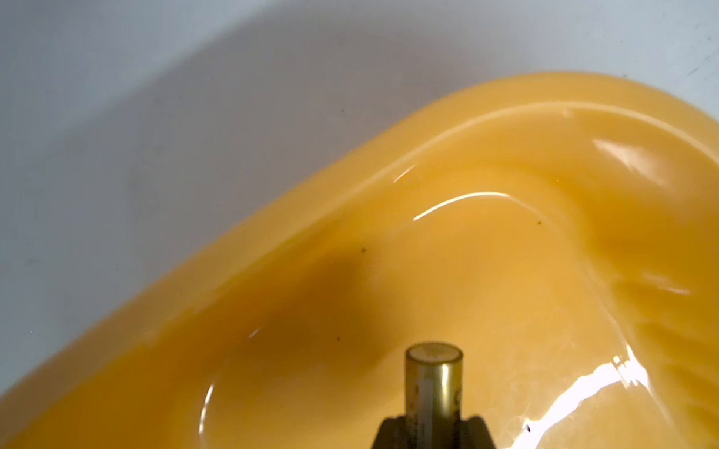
distance camera to the surface at (479, 408)	12.6 centimetres.
the surface at (488, 366) range from camera	12.4 centimetres.
the surface at (191, 1) camera distance	12.9 centimetres.
the surface at (163, 119) camera distance	13.2 centimetres.
